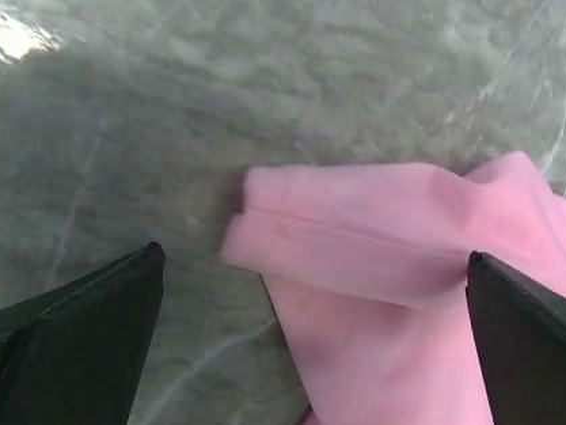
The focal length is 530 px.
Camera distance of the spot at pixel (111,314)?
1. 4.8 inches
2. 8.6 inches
1.

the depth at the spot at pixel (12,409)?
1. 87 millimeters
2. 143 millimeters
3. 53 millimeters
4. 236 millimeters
1.

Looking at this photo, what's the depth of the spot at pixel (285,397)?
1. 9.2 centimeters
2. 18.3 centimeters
2.

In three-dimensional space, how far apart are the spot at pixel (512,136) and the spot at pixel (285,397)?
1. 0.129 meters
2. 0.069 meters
1.

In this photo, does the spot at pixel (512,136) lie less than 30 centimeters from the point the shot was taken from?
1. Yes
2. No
1.

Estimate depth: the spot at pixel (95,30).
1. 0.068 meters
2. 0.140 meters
2.

